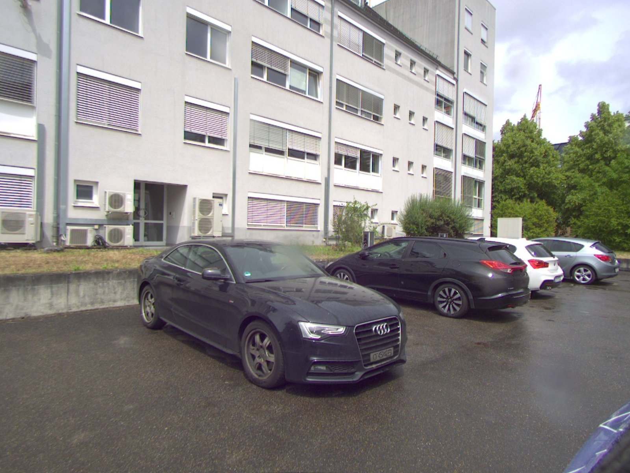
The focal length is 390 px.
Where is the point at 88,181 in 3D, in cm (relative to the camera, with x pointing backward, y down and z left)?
(-1161, -162, 691)

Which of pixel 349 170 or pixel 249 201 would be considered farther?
pixel 349 170

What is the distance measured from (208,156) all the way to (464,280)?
10.4 meters

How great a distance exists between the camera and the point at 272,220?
16.8 m

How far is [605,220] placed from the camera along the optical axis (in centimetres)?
2462

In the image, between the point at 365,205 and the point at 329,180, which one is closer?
the point at 365,205

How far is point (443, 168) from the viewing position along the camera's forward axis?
27.7 meters

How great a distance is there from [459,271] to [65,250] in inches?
384

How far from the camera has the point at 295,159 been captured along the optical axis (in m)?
17.8

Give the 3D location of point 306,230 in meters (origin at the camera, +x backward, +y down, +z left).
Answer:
(-18.16, -0.27, 0.41)

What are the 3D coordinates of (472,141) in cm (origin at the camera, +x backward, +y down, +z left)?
(-3086, -705, -1218)

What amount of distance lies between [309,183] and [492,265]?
12031 mm

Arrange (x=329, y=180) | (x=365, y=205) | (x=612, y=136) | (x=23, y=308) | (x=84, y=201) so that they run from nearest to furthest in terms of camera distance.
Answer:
(x=23, y=308)
(x=84, y=201)
(x=365, y=205)
(x=329, y=180)
(x=612, y=136)

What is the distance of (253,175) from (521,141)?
34.7 m

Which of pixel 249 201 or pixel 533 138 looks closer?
pixel 249 201

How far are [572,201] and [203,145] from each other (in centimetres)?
3708

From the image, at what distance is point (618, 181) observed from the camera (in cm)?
2667

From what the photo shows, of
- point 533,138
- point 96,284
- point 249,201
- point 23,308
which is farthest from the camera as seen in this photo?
point 533,138

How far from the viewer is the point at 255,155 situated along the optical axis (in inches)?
636

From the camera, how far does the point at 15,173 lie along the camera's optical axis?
403 inches

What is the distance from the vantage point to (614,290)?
38.0ft

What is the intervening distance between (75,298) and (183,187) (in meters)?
7.97

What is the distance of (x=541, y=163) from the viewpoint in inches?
1569
